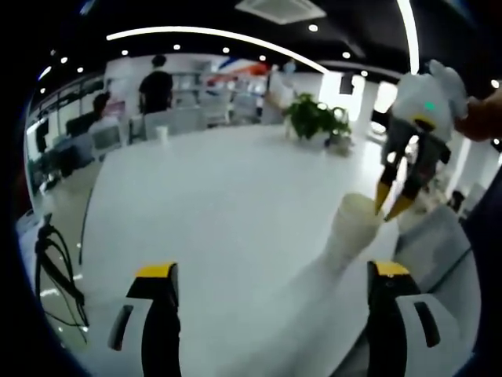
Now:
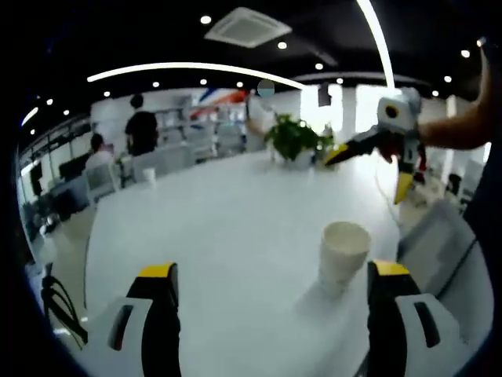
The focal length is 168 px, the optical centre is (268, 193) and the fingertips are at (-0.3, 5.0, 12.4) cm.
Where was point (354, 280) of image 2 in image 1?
[352, 265]
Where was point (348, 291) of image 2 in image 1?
[346, 275]
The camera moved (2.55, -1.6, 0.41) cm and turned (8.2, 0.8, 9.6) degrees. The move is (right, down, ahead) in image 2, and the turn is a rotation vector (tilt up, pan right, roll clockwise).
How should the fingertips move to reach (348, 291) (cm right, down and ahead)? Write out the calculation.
In image 1: (346, 275)
Lens distortion: large, but it mostly cancels out here
Corrected for the turn = (346, 275) rotated by (-8.2, -0.8, -9.6) degrees = (365, 291)
Parallax in x = 365 - 348 = 17 px
Pixels from centre = 365 - 268 = 97 px
Depth = (focal length * move right - pixels from centre * move ahead) / parallax = (168 * 2.55 - 97 * 0.41) / 17 = (428.4 - 39.77) / 17 = 388.63 / 17 = 22.9 cm
Right of the camera ~ 13.9 cm
Down from the camera ~ 17.1 cm
Offset = (right, down, depth) - fingertips = (13.9, 17.1, 22.9) - (-0.3, 5.0, 12.4) = (14.2, 12.1, 10.5) cm
Would closing now pinch that exact spot? no
